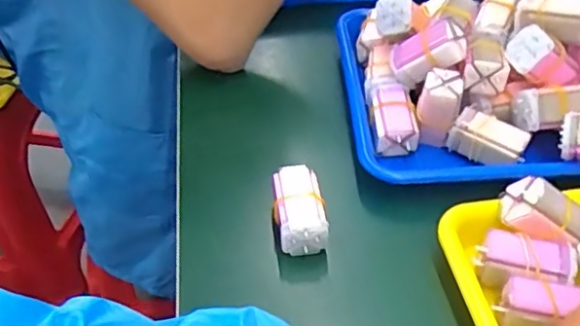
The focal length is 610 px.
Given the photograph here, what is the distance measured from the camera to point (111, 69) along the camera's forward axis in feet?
2.320

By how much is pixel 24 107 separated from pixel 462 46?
0.764m

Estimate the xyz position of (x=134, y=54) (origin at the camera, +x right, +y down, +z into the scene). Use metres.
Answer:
(-0.169, -0.118, 0.676)

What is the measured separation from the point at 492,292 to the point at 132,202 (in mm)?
595

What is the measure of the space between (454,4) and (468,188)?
0.179 metres

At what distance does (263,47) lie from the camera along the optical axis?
67.0 centimetres

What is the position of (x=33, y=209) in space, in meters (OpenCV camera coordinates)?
(-0.468, 0.087, 1.111)

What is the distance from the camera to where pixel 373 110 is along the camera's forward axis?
1.706 feet

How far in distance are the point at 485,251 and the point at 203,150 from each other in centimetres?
37.8

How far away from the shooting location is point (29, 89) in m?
0.830

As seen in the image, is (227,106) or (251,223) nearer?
(227,106)

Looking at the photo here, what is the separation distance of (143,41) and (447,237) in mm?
392

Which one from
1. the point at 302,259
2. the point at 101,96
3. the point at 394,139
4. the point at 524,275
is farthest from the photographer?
the point at 101,96

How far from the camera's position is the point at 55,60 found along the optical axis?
74.0cm

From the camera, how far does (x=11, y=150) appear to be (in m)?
1.044

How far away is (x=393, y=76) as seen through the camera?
1.741ft

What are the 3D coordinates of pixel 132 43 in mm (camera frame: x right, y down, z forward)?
(-168, -127, 666)

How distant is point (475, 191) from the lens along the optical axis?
19.16 inches

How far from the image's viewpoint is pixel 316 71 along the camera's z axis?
73.2 cm

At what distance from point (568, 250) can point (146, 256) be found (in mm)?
695

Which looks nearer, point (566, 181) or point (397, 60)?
point (566, 181)

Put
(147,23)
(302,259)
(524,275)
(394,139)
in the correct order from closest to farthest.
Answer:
(524,275), (302,259), (394,139), (147,23)

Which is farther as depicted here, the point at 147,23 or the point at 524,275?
the point at 147,23
